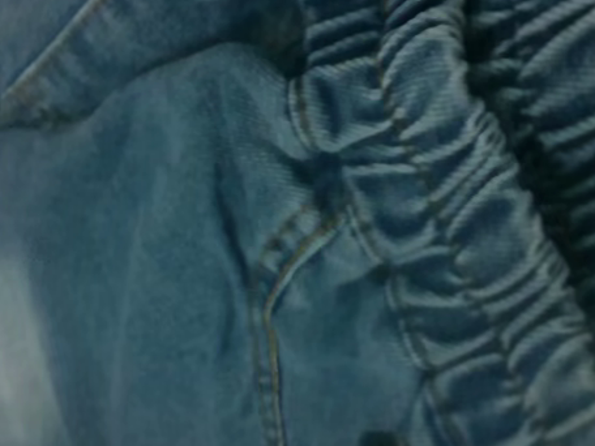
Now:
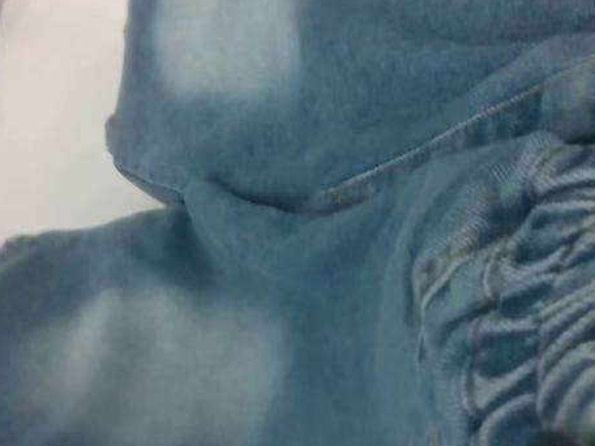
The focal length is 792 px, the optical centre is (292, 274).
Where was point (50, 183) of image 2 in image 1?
out of view
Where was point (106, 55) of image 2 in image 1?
out of view
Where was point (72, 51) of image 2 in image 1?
out of view
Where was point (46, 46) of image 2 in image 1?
out of view
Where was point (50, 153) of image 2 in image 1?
out of view
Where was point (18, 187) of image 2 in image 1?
out of view
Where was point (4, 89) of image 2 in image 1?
out of view
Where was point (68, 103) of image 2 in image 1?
out of view
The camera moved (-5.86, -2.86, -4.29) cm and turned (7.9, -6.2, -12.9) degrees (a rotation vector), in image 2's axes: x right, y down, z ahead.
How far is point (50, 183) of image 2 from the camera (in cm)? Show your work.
In image 1: out of view, so can't triangulate
Depth ~ 76.1 cm
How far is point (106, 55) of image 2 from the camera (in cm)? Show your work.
In image 1: out of view, so can't triangulate
Depth ~ 65.7 cm
